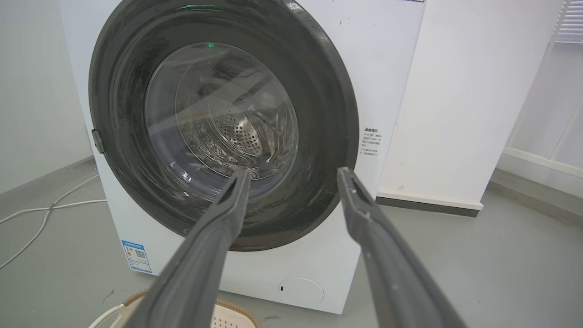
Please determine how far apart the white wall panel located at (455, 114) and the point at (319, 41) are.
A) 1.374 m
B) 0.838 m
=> B) 0.838 m
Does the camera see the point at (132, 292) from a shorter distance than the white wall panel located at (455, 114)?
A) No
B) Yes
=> B) Yes
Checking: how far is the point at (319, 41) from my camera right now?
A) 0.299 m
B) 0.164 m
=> A) 0.299 m
